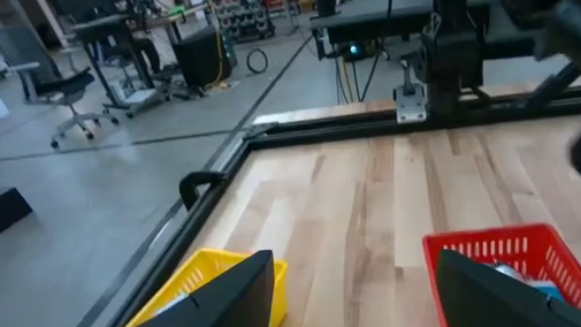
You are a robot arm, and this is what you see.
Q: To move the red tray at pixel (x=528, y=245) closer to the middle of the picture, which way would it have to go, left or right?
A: Left.
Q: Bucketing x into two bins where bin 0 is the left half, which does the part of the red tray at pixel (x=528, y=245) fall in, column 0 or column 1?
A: Column 1.
